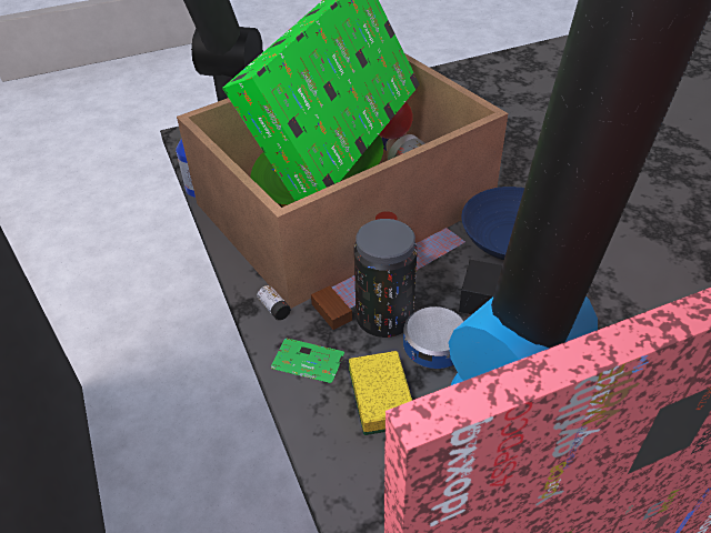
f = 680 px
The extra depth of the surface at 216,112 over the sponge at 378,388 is 8.7 inches.
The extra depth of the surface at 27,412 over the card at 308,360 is 7.4 inches.
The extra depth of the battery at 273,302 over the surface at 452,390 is 25.9 inches.
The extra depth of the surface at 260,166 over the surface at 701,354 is 30.2 inches.
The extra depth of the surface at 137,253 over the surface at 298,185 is 43.4 inches.
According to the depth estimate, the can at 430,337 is 34.6 inches from the camera.
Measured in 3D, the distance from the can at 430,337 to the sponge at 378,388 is 4.0 inches.
